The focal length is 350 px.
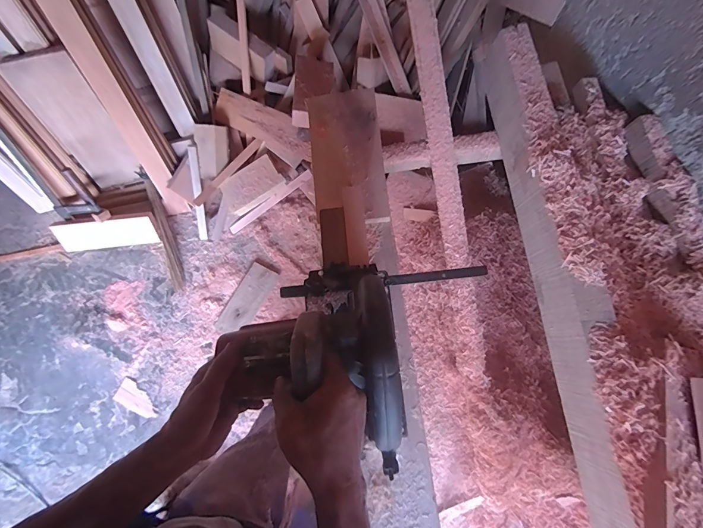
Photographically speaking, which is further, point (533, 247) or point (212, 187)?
point (212, 187)

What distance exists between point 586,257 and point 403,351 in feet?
1.196

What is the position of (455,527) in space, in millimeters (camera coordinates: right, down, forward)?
(303, 772, 1040)

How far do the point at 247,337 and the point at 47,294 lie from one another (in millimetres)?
1292

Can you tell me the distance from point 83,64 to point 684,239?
1.556 m

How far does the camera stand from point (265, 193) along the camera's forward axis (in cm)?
123.9

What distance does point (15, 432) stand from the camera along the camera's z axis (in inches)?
47.10

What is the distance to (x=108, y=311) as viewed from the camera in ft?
4.193

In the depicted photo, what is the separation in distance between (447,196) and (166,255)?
1051 millimetres

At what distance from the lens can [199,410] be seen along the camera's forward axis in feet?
1.298

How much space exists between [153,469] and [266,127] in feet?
3.492

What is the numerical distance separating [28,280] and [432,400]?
1482 mm

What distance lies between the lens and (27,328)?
4.115 ft

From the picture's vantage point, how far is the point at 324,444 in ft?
1.001

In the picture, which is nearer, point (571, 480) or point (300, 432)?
point (300, 432)

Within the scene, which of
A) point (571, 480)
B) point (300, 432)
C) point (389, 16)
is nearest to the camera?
point (300, 432)

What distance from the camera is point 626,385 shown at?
572 millimetres

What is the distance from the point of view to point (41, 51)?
99.0 cm

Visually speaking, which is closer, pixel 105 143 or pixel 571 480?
pixel 571 480

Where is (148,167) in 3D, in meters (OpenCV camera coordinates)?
(-0.713, -0.340, 1.247)

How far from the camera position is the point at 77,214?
120.2 cm

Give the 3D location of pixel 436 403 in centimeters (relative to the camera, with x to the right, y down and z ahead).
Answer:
(26.0, 43.0, 109.3)

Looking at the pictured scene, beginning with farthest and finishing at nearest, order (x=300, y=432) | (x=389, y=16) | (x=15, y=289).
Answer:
1. (x=15, y=289)
2. (x=389, y=16)
3. (x=300, y=432)
